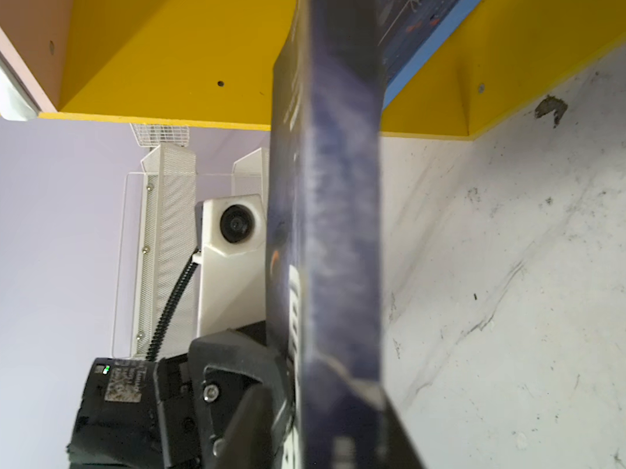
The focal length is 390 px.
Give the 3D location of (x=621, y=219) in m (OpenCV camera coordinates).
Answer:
(0.216, -0.011, 0.276)

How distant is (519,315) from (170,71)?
0.38 metres

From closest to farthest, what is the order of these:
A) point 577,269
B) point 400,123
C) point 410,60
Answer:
point 410,60
point 577,269
point 400,123

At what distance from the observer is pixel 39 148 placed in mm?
722

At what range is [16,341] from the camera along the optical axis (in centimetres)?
67.9

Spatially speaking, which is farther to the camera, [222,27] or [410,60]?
[222,27]

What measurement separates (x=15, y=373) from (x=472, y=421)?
0.70 metres

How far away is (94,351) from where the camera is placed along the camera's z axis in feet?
2.31

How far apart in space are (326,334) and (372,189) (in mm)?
23

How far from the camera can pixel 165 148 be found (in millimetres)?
650

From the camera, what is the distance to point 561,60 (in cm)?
29.9

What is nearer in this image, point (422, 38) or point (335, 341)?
point (335, 341)

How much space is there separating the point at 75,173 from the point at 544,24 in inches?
30.38

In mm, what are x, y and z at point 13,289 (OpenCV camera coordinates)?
(-516, 85, 687)

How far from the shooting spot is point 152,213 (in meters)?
0.73

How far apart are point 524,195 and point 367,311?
350 mm

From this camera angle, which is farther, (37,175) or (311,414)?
(37,175)

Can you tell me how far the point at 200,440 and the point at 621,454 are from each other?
286mm

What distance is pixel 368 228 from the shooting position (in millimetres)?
64

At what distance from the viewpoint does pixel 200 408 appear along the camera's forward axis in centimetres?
20.2

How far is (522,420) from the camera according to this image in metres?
0.38

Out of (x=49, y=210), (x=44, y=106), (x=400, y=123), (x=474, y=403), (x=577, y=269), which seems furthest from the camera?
(x=49, y=210)

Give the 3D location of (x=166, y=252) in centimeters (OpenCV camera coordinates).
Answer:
(-26.6, 2.6, 71.6)
